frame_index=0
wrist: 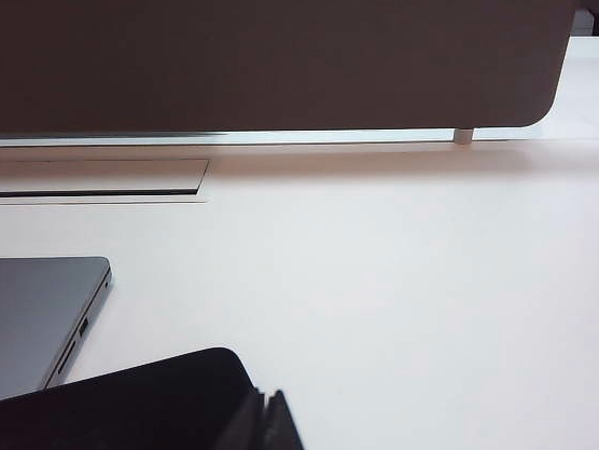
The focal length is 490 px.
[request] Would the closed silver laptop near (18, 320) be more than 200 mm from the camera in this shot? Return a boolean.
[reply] True
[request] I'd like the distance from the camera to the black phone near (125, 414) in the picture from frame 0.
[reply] Roughly 252 mm
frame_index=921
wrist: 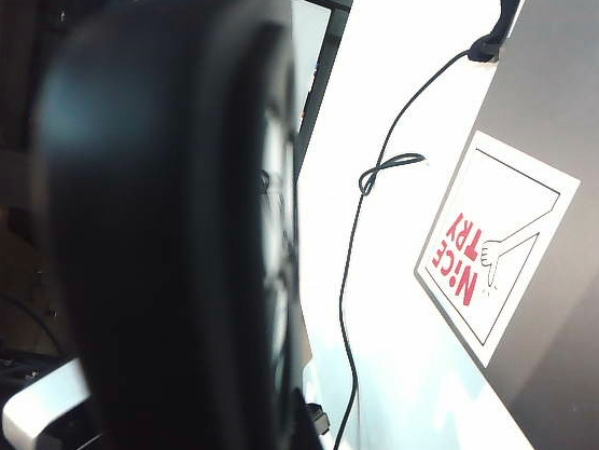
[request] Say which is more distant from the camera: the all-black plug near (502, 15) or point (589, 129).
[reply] The all-black plug near (502, 15)
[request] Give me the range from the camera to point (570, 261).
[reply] Roughly 184 mm
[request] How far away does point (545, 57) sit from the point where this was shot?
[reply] Roughly 226 mm
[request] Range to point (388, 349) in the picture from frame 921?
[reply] Roughly 364 mm
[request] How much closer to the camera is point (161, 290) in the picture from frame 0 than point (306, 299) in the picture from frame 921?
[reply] 255 mm
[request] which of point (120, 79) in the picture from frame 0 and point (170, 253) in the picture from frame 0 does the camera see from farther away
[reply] Point (120, 79) in the picture from frame 0
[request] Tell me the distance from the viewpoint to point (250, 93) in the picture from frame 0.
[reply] Roughly 584 mm
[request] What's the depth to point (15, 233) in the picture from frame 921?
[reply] Roughly 4149 mm
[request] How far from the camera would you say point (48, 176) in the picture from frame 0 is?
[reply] Roughly 555 mm
